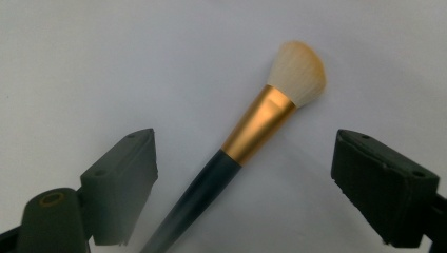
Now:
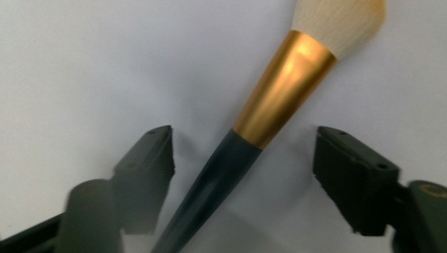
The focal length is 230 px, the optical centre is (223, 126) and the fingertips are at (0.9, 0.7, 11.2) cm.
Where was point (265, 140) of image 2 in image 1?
[244, 159]
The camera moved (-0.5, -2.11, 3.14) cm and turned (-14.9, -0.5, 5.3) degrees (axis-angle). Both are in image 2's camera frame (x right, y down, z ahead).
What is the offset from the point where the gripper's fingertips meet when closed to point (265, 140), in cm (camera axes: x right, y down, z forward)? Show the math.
Match in image 1: (244, 159)
Lens distortion: small
With the camera's turn undone = (244, 159) rotated by (14.9, 0.5, -5.3) degrees = (246, 97)
Parallax in y = 97 − 140 = -43 px
Pixels from centre = 97 − 126 = -29 px
Depth = (focal length × move down − pixels from centre × move ahead) / parallax = (230 × (-2.11) − (-29) × 3.14) / (-43) = (-485.3 − (-91.06)) / (-43) = -394.24 / (-43) = 9.2 cm
Right of the camera = (x − centre x) × depth / focal length = (265 − 223) × 9.2 / 230 = 1.7 cm
Down from the camera = (y − centre y) × depth / focal length = (140 − 126) × 9.2 / 230 = 0.6 cm
From the fingertips = (right, down, depth) − fingertips = (1.7, 0.6, 9.2) − (0.9, 0.7, 11.2) = (0.8, -0.1, -2.0) cm
If I closed now, would that point be between the fingertips? yes
